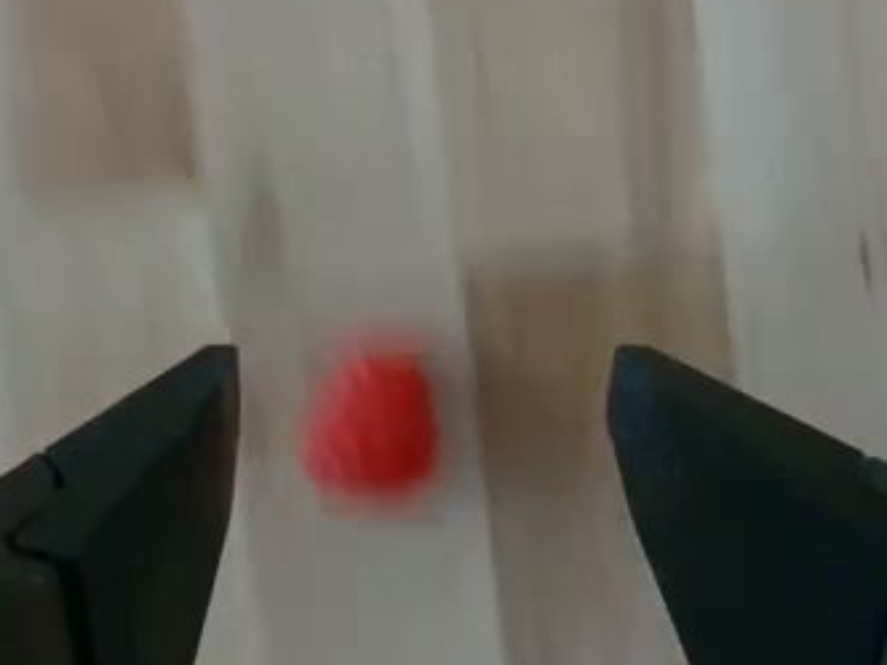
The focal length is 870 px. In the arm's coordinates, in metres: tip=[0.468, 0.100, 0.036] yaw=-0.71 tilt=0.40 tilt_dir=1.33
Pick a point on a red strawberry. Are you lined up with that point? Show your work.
Red strawberry: at (372, 436)
Where the gripper would land: (468, 349)
Error right in the image ≈ -0.014 m
Error up in the image ≈ -0.012 m
Image right, in the arm's axes = (cos(yaw), sin(yaw)) = (cos(-0.71), sin(-0.71)) = (0.758, -0.652)
Image up, in the arm's axes = (-sin(yaw), cos(yaw)) = (0.652, 0.758)
Move = error right · image right + error up · image up = -0.014 · (0.758, -0.652) + (-0.012) · (0.652, 0.758) = (-0.018, 0.000) m
Target = tip + move = (0.468, 0.100) + (-0.018, 0.000) = (0.450, 0.100) m
Distance to move = √((-0.018)² + 0.000²) = 0.018 m
Lined up (within 0.02 m)? 0.018 < 0.02, so yes
